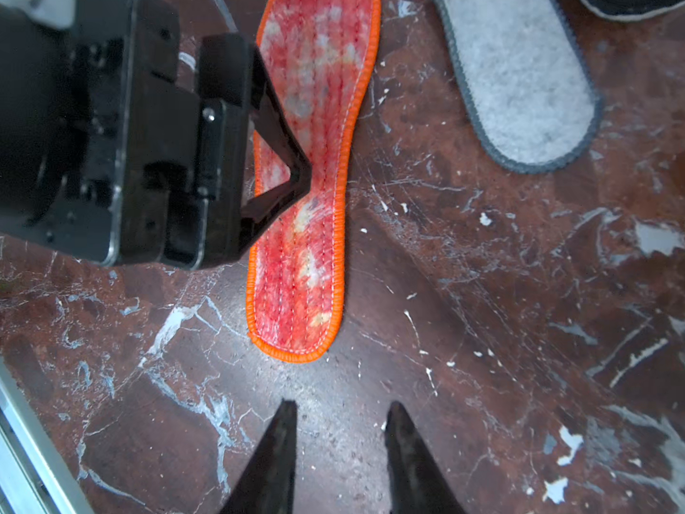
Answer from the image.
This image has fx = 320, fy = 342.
image from the wrist: is it up or down to get on the red-orange mottled insole near (321, 20)
(A) up
(B) down
-> A
Would moving the gripper 4.7 inches in its pointing direction leave it still before the red-orange mottled insole near (321, 20)?
(A) Yes
(B) No
-> A
Is the red-orange mottled insole near (321, 20) sitting left or right of the fingertips?
(A) left
(B) right
-> A
